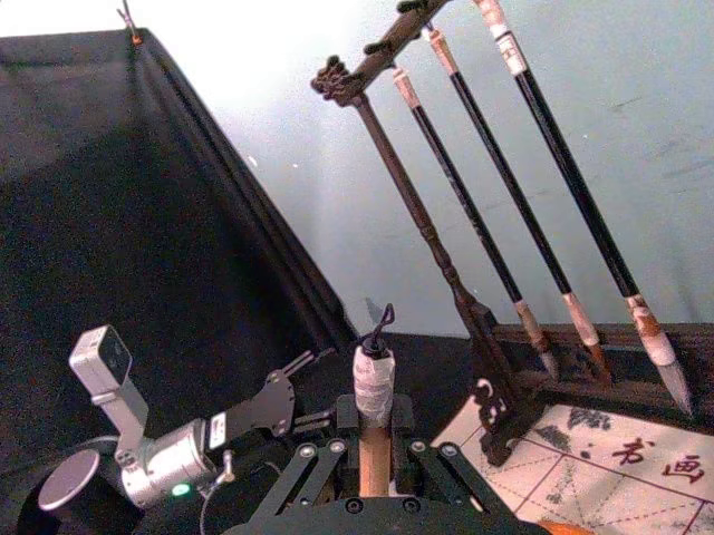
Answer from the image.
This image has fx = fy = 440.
**Question:** Would you say the point at column 86, row 318 is behind the point at column 510, row 46, depth-wise, from the camera's view? (Y/N)
**Answer:** Y

**Question:** Would you say the point at column 552, row 21 is behind the point at column 338, row 476, depth-wise, from the camera's view? (Y/N)
**Answer:** Y

**Question:** Would you say the point at column 347, row 390 is behind the point at column 514, row 391, depth-wise, from the camera's view? (Y/N)
**Answer:** Y

